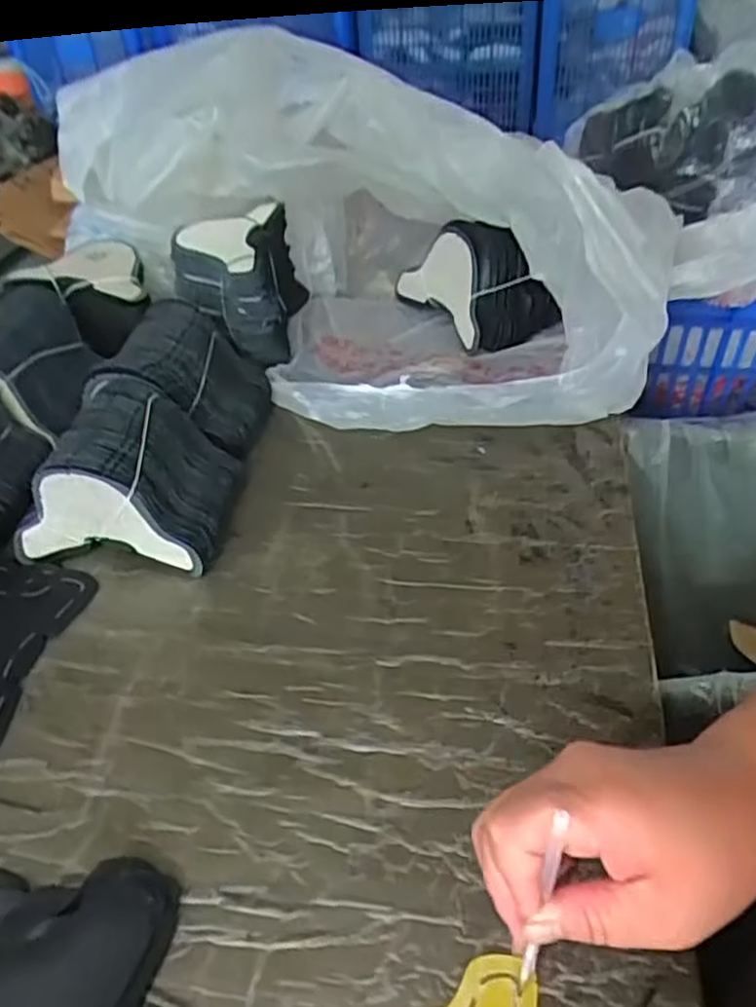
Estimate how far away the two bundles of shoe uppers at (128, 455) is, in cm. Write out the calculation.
Edge pixels: (168, 299), (74, 549)
Real size ≈ 20.6 cm
Apparent size = √((168 - 74)² + (549 - 299)²) = 267 px
Focal length ≈ 750 px
Depth = focal length × real size / apparent size = 750 × 20.6 / 267 = 57.9 cm
